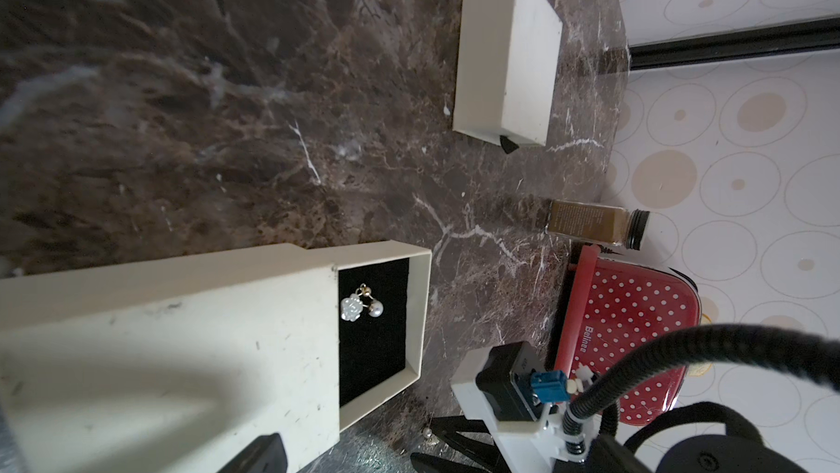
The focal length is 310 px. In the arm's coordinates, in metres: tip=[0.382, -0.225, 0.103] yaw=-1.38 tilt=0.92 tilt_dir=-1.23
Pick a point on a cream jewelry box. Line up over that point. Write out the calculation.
Cream jewelry box: at (184, 359)
Where the gripper would land: (328, 380)
Error right in the picture ≈ -0.042 m
Error up in the picture ≈ 0.032 m
Picture right, in the arm's axes = (cos(yaw), sin(yaw)) = (cos(-1.38), sin(-1.38)) = (0.190, -0.982)
Picture up, in the arm's axes = (-sin(yaw), cos(yaw)) = (0.982, 0.190)
Move = error right · picture right + error up · picture up = -0.042 · (0.190, -0.982) + 0.032 · (0.982, 0.190) = (0.023, 0.047) m
Target = tip + move = (0.382, -0.225) + (0.023, 0.047) = (0.405, -0.178) m
Length of the move = √(0.023² + 0.047²) = 0.052 m
Already lined up (within 0.02 m)? 0.052 ≥ 0.02, so no
